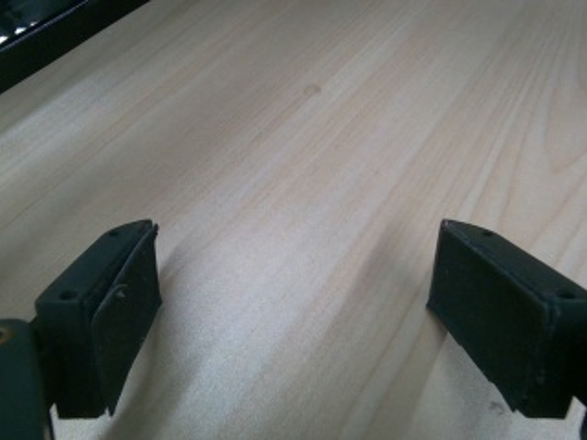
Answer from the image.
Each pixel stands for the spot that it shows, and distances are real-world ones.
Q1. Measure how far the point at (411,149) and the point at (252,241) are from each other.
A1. 6.2 centimetres.

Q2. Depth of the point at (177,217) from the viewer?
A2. 11.4 centimetres.

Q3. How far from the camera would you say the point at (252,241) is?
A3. 11.3 centimetres.

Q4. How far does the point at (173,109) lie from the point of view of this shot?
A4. 13.5 centimetres.

